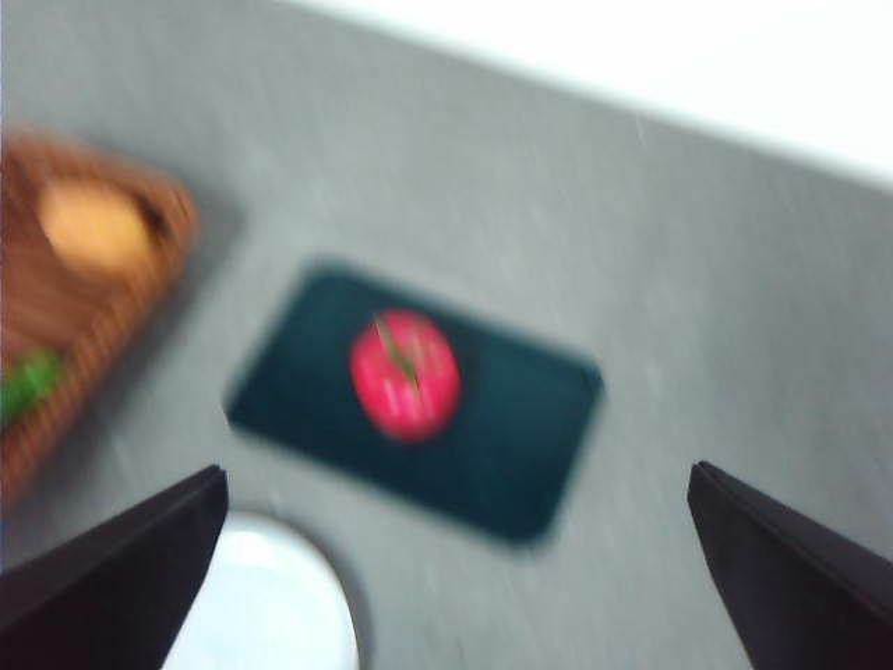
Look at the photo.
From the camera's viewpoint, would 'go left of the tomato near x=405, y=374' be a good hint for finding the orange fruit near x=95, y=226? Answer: Yes.
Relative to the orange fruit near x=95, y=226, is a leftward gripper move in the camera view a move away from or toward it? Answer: Toward.
